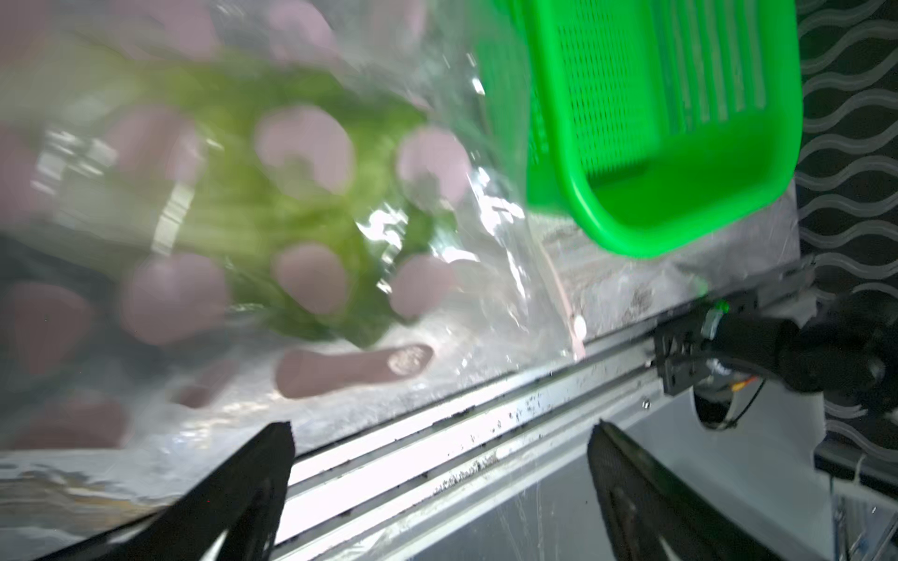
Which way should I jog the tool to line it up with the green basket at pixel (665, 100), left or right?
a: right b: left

a

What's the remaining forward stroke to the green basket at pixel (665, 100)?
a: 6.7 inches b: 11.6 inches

b

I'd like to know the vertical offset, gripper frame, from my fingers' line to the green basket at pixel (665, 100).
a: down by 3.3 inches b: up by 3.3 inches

b

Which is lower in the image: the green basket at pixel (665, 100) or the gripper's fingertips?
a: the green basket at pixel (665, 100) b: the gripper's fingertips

b

